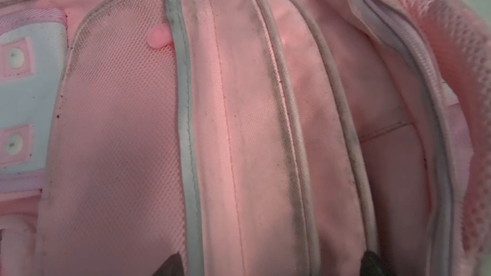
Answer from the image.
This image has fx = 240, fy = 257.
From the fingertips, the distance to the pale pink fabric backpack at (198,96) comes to 7.5 centimetres.
